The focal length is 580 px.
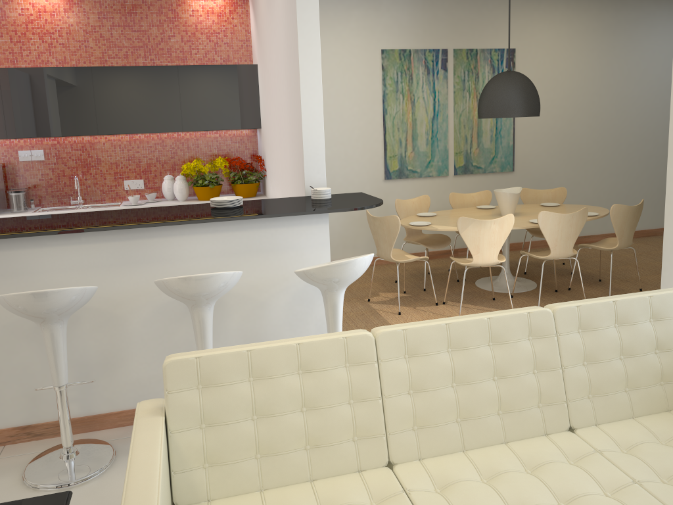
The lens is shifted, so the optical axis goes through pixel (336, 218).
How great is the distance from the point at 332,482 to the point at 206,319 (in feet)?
4.16

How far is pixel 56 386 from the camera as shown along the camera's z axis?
2953 millimetres

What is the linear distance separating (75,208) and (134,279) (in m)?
3.09

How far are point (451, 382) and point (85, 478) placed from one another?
6.33 feet

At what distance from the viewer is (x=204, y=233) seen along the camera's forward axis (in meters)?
3.40

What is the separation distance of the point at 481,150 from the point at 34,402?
556 centimetres

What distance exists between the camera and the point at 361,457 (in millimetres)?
2156

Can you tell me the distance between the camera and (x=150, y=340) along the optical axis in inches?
134

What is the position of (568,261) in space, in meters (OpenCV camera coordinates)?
(2.74, 0.51, 6.89)

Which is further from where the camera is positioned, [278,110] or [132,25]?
[132,25]

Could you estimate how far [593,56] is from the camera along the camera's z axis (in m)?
7.42

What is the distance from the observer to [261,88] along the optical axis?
5.86 m

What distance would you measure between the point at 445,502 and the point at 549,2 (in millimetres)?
6711

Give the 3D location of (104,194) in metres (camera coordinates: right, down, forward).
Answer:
(-2.46, -0.25, 6.16)

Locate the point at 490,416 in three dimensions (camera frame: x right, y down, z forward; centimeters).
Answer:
(61, 78, 230)

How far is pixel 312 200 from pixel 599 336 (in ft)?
6.71

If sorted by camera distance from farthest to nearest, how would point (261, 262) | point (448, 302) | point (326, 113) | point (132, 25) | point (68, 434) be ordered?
point (326, 113) > point (132, 25) > point (448, 302) > point (261, 262) > point (68, 434)

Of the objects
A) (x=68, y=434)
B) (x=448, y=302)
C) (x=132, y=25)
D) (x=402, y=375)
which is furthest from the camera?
(x=132, y=25)

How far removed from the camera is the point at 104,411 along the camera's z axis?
341 cm

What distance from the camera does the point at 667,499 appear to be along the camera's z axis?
194cm

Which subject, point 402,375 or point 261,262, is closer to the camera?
point 402,375

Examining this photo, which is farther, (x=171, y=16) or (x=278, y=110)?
(x=171, y=16)

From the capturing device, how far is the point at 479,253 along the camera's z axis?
500cm
